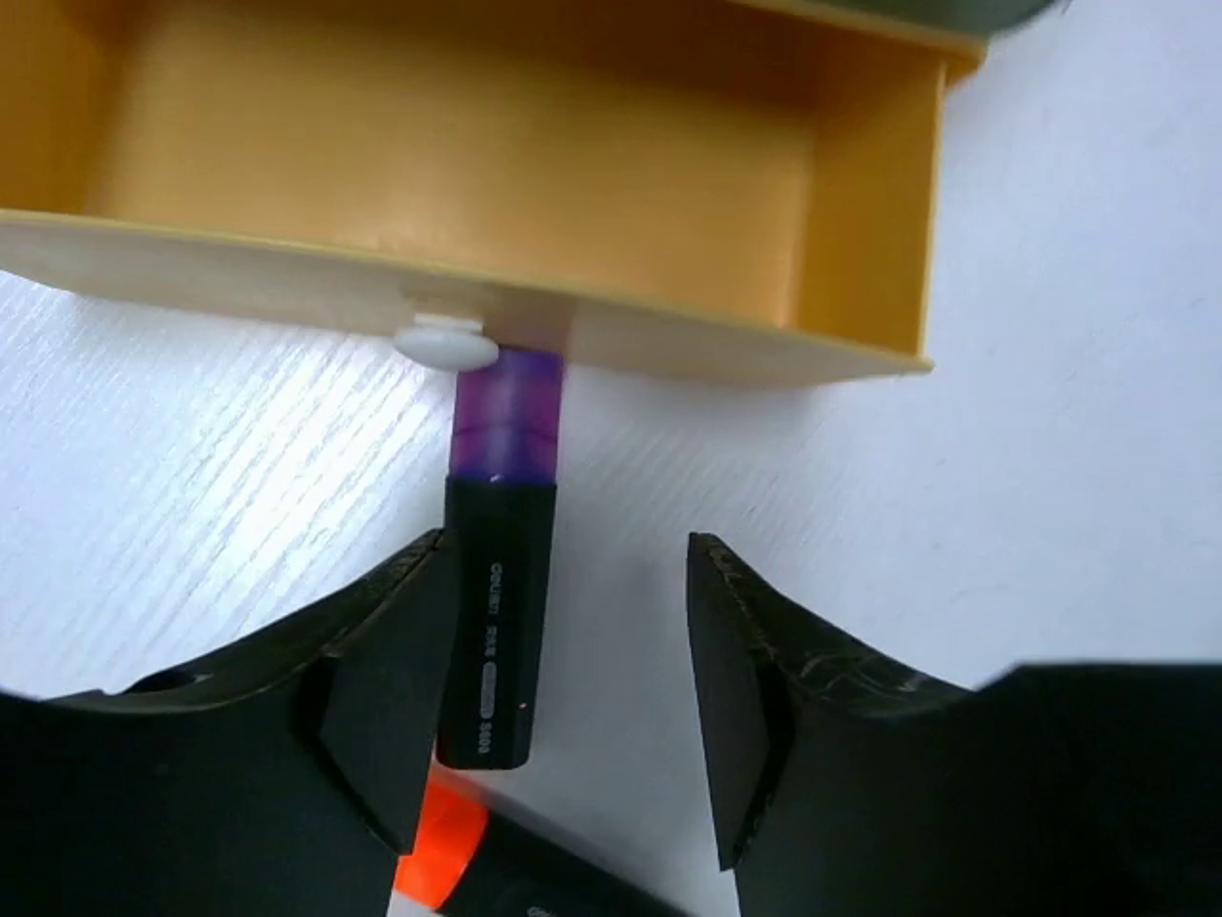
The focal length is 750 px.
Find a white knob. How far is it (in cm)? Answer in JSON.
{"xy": [445, 344], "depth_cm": 15.0}
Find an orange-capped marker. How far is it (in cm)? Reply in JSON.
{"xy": [443, 851], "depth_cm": 17.9}
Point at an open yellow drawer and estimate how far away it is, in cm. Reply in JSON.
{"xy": [516, 172], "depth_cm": 19.3}
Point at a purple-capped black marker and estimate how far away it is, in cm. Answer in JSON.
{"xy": [501, 574], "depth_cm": 18.3}
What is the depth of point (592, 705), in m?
0.20
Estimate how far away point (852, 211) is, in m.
0.17
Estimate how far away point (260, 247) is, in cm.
11.7
